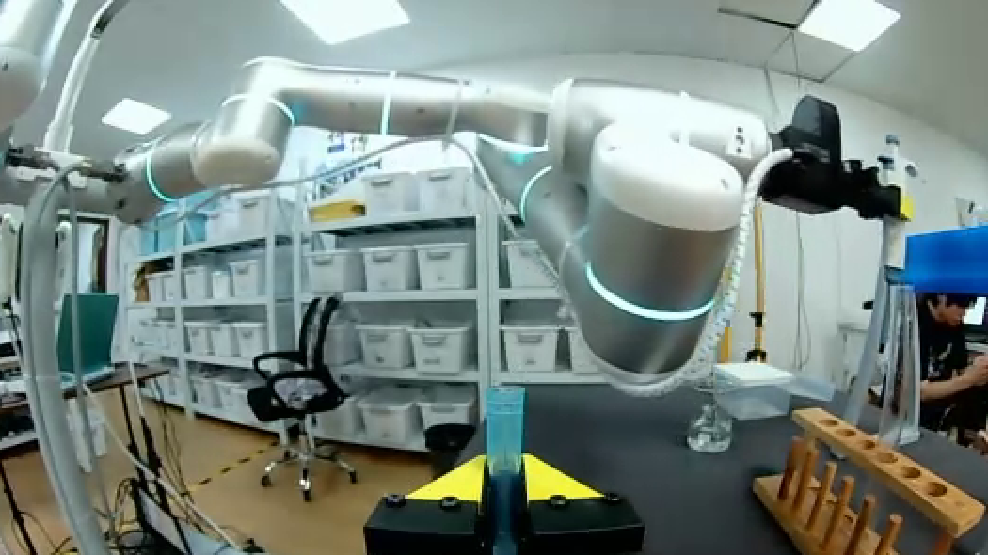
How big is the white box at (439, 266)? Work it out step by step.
Physical span ≈ 29.0 cm
Edges: (418, 268), (472, 264)
Apparent span = √((472 − 418)² + (268 − 264)²) = 54 px
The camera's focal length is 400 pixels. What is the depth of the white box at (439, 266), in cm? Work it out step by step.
Distance = focal length × physical span / apparent span = 400 × 29.0 / 54 = 214.8 cm
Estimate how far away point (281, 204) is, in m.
2.24
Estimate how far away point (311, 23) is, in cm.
169.6
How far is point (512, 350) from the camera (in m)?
1.96
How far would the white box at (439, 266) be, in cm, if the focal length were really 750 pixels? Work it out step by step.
Distance = focal length × physical span / apparent span = 750 × 29.0 / 54 = 402.8 cm
